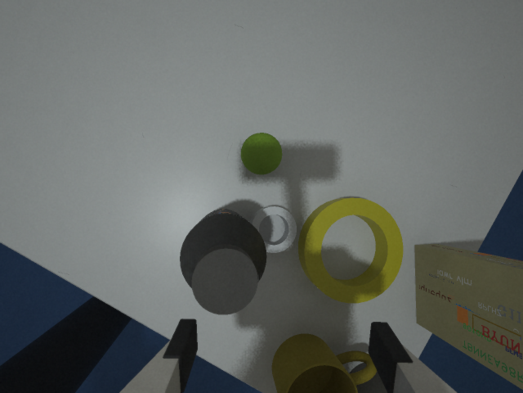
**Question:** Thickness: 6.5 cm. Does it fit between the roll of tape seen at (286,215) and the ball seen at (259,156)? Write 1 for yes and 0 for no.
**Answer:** 0

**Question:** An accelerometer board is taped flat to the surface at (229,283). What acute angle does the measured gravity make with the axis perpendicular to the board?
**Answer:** approximately 0°

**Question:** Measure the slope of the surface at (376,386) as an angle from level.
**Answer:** approximately 88°

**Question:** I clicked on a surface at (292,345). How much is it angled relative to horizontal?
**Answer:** approximately 89°

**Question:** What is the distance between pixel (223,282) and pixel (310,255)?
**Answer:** approximately 17.7 cm

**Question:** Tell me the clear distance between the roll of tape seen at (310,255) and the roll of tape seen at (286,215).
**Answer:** approximately 1.0 cm

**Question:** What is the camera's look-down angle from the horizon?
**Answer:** approximately 82°

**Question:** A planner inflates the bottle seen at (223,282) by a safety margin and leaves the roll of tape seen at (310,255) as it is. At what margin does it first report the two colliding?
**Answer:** approximately 5.7 cm

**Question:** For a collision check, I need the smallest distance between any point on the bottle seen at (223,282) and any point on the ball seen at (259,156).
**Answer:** approximately 4.4 cm

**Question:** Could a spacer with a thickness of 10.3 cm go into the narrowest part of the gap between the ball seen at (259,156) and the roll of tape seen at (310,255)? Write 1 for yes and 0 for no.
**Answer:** 0

